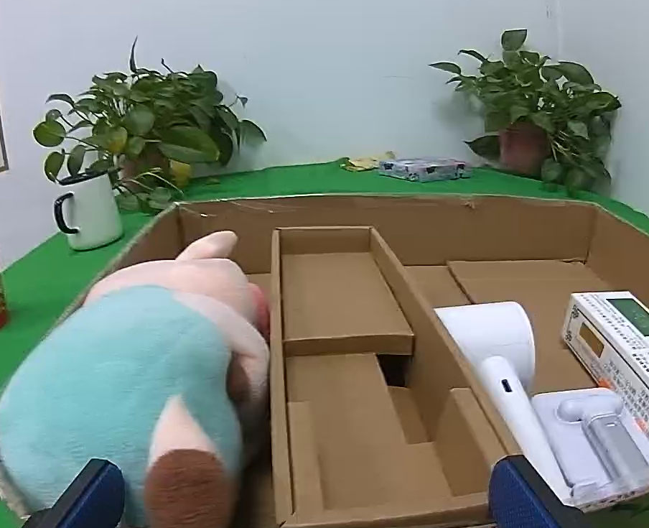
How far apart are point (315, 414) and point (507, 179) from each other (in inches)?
37.57

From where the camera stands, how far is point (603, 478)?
0.159 m

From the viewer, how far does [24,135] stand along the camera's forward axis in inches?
41.69

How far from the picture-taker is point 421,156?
1.181 meters

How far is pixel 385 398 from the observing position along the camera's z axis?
197 mm

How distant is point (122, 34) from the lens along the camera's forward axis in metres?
0.995

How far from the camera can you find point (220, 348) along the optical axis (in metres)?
0.149

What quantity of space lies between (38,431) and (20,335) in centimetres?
33.5

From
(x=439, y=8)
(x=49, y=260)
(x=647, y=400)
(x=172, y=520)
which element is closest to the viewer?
(x=172, y=520)

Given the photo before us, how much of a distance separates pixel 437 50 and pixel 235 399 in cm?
116.6

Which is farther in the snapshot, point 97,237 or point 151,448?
point 97,237

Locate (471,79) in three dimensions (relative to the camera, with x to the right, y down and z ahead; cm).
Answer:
(37.9, -48.8, 103.2)

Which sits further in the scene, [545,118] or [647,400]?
[545,118]

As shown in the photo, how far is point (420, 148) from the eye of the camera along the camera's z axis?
1.175 m

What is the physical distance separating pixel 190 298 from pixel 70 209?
52.1 cm

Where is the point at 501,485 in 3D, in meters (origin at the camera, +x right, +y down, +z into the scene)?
(0.045, 0.053, 0.093)

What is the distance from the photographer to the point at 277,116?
44.10 inches

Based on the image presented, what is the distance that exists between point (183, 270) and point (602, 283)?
0.406 m

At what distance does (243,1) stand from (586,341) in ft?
3.650

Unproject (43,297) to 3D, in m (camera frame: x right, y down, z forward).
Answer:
(-0.331, 0.028, 0.444)

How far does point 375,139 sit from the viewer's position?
1159 millimetres

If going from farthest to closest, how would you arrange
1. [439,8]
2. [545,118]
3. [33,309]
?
[439,8] > [545,118] > [33,309]

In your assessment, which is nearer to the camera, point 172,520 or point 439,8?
point 172,520
